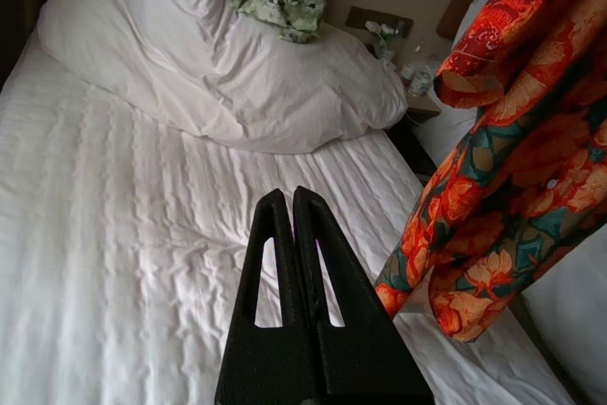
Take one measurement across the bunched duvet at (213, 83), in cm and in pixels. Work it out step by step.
Real size ~ 32.6 cm
Opposite edges: (195, 134), (240, 14)
Size in pixels = sqrt((240 - 195)**2 + (134 - 14)**2) = 128 px
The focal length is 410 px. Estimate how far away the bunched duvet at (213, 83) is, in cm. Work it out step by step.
Depth = focal length * real size / size in pixels = 410 * 32.6 / 128 = 104.4 cm
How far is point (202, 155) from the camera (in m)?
1.069
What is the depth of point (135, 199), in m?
0.889
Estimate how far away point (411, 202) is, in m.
1.107
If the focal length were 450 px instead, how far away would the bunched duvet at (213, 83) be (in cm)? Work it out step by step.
Depth = focal length * real size / size in pixels = 450 * 32.6 / 128 = 114.6 cm
